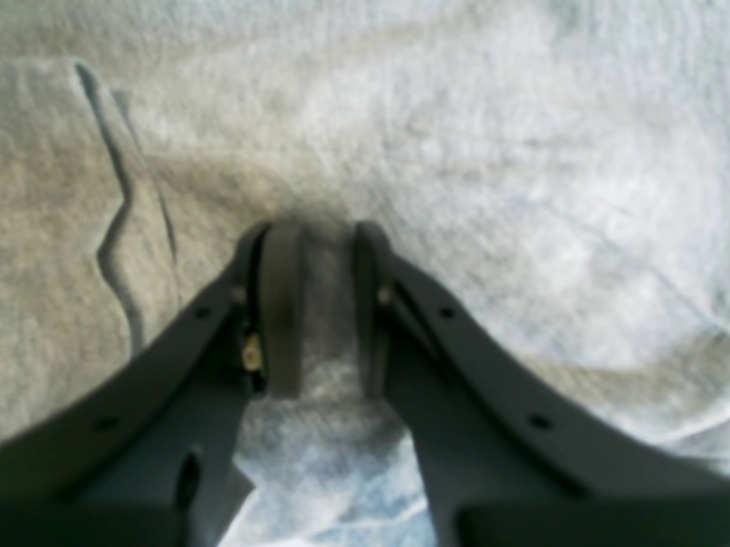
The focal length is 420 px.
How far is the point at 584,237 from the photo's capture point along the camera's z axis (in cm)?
11.5

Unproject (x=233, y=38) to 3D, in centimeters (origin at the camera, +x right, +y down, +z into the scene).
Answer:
(-4.0, -7.1, 12.3)

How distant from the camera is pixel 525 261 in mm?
117

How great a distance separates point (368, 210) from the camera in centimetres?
12.1

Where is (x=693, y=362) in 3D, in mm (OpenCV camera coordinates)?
(84, 23, 114)

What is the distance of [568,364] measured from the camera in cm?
11.8

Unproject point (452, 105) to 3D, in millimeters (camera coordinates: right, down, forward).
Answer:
(24, -46, 117)

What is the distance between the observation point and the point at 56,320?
0.124 meters

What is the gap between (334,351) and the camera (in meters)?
0.123

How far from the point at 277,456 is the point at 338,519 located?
0.027 metres

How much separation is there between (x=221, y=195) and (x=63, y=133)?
2.09 inches

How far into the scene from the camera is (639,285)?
11.4cm

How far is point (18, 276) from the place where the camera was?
0.123 meters

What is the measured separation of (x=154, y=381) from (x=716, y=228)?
0.443 ft

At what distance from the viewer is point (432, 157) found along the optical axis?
118mm

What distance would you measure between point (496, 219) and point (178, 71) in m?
0.105

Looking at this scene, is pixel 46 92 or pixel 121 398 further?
pixel 46 92

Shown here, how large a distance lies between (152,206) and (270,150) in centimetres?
4.1

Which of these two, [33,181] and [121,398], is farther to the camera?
[33,181]

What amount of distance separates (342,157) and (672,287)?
0.304 ft
